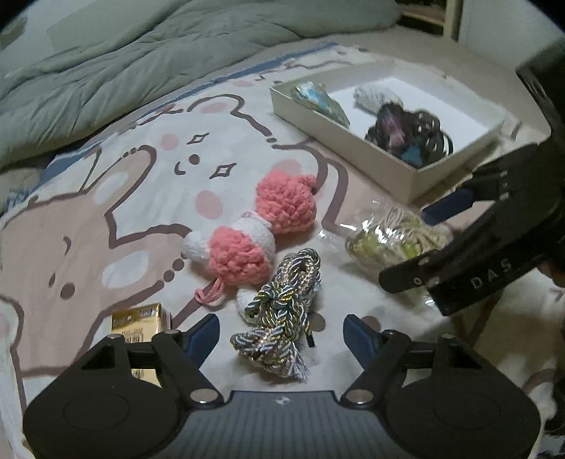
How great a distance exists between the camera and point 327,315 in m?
0.203

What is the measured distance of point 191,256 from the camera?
0.702 feet

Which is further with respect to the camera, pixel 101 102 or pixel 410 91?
pixel 101 102

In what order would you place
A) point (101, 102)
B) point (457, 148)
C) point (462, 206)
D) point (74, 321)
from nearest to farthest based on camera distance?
point (462, 206) < point (74, 321) < point (457, 148) < point (101, 102)

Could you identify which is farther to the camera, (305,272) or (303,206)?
(303,206)

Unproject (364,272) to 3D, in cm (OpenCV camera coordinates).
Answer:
(7.1, 1.3, 21.7)

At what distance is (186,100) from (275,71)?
208mm

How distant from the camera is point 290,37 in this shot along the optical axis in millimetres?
633

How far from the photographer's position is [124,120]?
47.5 cm

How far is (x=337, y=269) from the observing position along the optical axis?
0.221 m

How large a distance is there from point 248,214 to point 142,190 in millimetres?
187

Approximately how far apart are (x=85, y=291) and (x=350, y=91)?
20.10 inches

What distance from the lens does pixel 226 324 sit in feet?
0.679

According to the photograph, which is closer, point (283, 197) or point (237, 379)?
point (237, 379)

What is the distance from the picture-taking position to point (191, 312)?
214 mm

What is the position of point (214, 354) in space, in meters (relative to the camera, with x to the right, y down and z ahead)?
(-0.053, 0.076, 0.193)

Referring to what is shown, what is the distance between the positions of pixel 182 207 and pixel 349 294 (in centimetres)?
20.4

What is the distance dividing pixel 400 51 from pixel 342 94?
0.499 m

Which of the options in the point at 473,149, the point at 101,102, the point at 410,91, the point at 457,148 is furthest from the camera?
the point at 101,102

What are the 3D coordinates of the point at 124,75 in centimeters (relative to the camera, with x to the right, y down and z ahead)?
(-38.8, -45.2, 44.5)

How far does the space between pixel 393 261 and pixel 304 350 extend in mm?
96

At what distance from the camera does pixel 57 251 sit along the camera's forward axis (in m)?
0.272

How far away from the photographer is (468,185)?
0.546 feet
